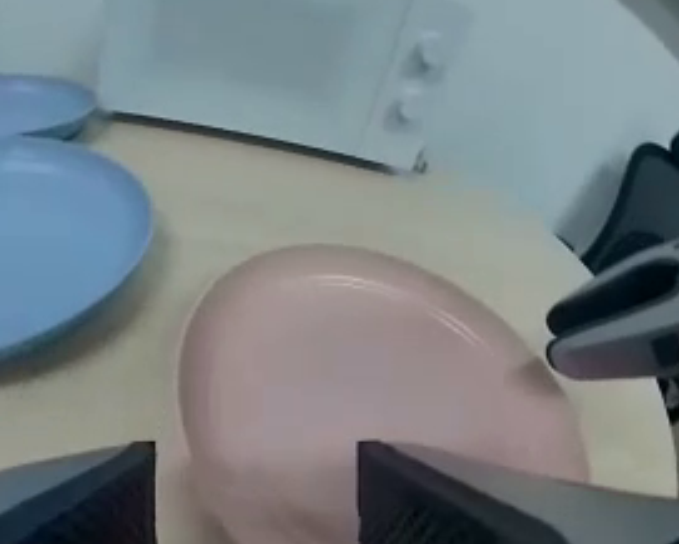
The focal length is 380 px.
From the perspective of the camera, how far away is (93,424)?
146 mm

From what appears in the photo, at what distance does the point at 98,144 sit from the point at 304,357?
1.105ft

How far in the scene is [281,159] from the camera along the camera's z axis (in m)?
0.47

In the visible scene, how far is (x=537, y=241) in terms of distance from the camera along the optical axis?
1.903 ft

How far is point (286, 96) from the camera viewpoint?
17.48 inches

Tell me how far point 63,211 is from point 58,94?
0.909 feet

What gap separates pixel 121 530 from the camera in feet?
0.21

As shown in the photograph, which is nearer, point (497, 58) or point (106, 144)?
point (106, 144)

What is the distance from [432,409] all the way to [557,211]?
133.8cm

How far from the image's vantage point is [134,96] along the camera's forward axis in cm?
38.8

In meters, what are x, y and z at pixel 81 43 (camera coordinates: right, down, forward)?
(-0.529, -0.494, 0.606)

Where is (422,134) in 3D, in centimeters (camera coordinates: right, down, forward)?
(12.0, -19.3, 52.1)

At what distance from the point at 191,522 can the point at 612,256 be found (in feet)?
4.43

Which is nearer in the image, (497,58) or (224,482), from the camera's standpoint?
(224,482)

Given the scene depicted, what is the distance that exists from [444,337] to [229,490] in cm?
18.2

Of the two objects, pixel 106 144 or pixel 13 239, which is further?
pixel 106 144

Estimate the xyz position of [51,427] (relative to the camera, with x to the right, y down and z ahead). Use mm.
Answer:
(-129, 74, 135)

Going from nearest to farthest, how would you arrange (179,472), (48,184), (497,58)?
(179,472) → (48,184) → (497,58)

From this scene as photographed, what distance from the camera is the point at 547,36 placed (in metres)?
0.88

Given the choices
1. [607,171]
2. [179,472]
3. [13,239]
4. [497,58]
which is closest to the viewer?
[179,472]

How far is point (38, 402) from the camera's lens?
0.14 m

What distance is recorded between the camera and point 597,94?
1.03 meters

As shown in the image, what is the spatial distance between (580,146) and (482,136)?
1.301 feet
